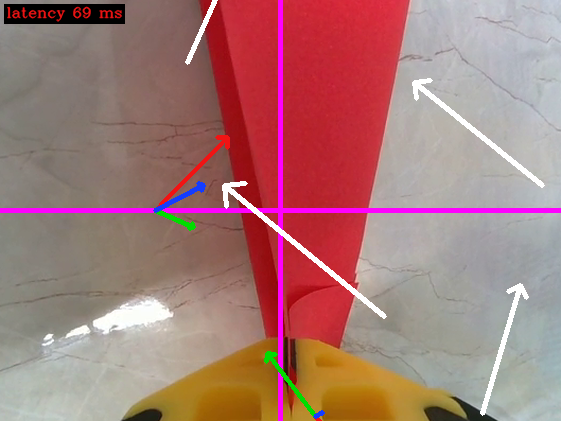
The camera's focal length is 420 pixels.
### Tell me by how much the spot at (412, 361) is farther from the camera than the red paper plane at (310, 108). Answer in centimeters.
6.3

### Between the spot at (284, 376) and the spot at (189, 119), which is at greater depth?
spot at (189, 119)

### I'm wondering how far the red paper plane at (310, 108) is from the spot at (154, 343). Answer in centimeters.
7.8

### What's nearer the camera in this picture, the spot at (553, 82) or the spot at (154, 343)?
spot at (154, 343)

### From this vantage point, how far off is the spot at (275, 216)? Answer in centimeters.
11.7

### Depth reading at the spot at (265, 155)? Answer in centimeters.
11.1

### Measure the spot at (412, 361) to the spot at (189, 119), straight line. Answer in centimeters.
13.9

